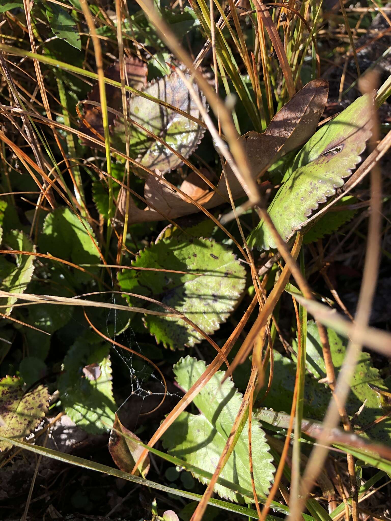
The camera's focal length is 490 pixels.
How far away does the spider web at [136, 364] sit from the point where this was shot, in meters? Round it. 0.21 meters
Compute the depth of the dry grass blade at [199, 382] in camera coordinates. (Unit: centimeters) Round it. 18 centimeters
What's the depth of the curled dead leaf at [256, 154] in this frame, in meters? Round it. 0.19 meters
